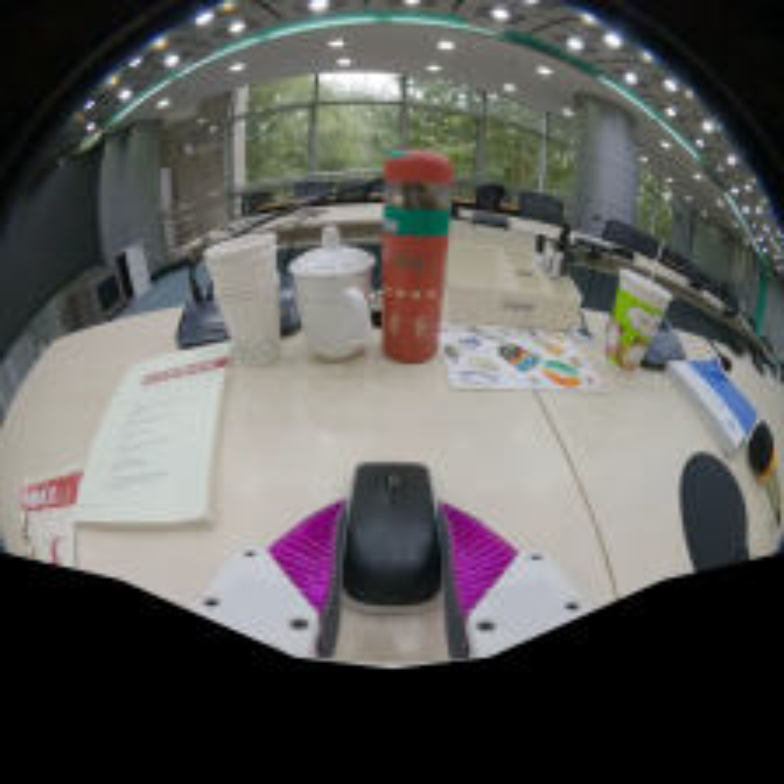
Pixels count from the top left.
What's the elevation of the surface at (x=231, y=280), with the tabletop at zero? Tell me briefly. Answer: Measured up from the tabletop, the surface at (x=231, y=280) is at 0.111 m.
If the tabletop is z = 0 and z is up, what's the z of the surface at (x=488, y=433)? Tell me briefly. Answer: Measured up from the tabletop, the surface at (x=488, y=433) is at 0.000 m.
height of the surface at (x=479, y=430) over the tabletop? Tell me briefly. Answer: Measured up from the tabletop, the surface at (x=479, y=430) is at 0.000 m.
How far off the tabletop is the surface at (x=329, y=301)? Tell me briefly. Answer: Measured up from the tabletop, the surface at (x=329, y=301) is at 0.078 m.
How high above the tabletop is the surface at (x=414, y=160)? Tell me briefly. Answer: Measured up from the tabletop, the surface at (x=414, y=160) is at 0.214 m.
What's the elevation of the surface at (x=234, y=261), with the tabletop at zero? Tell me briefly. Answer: Measured up from the tabletop, the surface at (x=234, y=261) is at 0.129 m.
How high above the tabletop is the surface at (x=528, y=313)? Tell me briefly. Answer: Measured up from the tabletop, the surface at (x=528, y=313) is at 0.024 m.
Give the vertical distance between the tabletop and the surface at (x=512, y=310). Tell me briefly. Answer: Relative to the tabletop, the height of the surface at (x=512, y=310) is 0.027 m.
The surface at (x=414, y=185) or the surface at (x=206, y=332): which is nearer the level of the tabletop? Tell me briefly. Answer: Of the surface at (x=414, y=185) and the surface at (x=206, y=332), the surface at (x=206, y=332) is lower.
